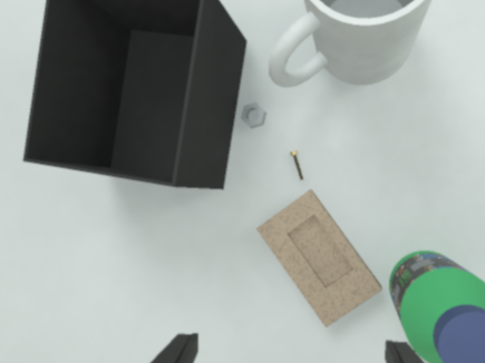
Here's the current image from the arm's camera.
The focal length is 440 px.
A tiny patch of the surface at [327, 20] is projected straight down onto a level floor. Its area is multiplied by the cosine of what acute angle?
89°
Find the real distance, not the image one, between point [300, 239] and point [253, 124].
4 inches
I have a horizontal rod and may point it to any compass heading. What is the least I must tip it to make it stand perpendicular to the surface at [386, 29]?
0°
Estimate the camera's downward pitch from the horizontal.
76°
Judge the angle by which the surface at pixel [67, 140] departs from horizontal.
90°
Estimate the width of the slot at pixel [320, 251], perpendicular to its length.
1 inch
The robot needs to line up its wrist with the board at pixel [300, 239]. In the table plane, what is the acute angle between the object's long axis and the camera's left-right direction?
54°
